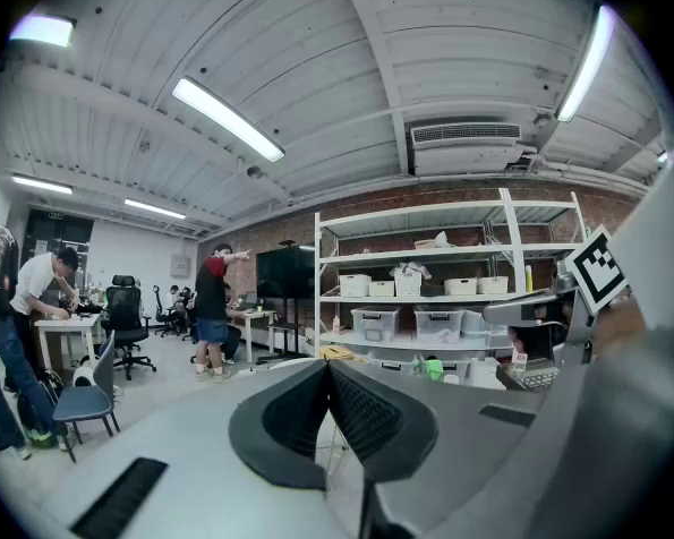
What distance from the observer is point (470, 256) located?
5.146ft

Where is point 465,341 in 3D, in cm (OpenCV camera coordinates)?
(119.9, 65.3, 130.9)

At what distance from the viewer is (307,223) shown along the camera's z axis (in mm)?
2818

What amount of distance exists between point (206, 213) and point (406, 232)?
13.628 feet

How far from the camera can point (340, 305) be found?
2.422m

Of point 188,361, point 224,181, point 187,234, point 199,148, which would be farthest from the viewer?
point 187,234

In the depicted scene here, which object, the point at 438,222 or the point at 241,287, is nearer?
the point at 438,222

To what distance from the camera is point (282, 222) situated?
305.2 centimetres

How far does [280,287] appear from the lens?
2335 mm

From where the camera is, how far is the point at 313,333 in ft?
8.409

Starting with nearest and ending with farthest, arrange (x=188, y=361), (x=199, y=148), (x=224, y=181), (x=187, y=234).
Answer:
(x=199, y=148) → (x=188, y=361) → (x=224, y=181) → (x=187, y=234)

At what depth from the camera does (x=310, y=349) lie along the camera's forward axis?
2076 mm

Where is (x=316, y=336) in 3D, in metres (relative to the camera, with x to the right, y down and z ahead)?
(-0.225, 0.755, 1.811)

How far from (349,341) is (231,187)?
10.330 ft

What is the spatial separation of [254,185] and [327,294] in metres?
2.350

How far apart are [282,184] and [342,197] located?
3.592 feet

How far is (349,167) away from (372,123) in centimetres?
80.0

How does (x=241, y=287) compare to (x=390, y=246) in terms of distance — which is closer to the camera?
(x=390, y=246)

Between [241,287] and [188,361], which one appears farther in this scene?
[241,287]

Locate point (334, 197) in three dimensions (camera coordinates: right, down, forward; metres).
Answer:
(-0.030, -1.145, 2.607)

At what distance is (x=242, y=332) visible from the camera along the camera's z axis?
3.133 m

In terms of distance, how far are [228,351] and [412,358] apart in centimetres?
238.5

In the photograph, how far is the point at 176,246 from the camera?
3.813 m
